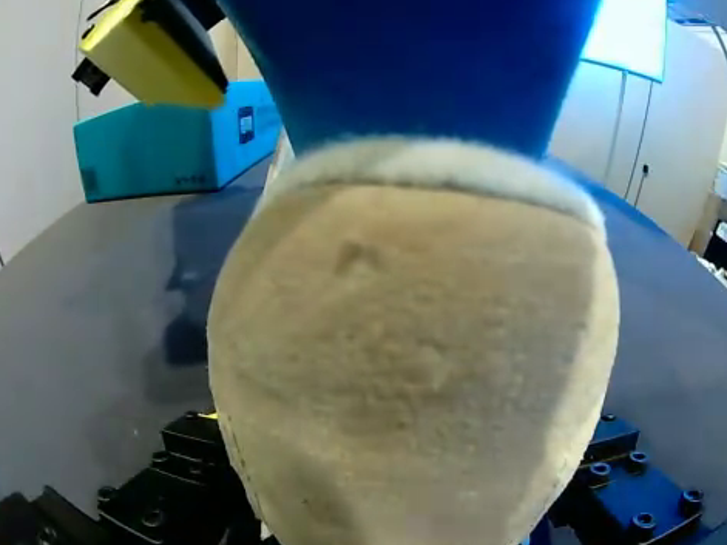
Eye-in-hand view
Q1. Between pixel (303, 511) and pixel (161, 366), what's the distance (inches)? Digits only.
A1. 6

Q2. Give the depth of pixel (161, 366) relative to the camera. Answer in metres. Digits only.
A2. 0.15

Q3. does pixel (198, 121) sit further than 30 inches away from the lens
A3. no

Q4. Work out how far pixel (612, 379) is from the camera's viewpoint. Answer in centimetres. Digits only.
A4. 14

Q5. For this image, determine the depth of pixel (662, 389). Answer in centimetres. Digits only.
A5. 12

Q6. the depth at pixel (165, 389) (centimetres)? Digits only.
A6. 14

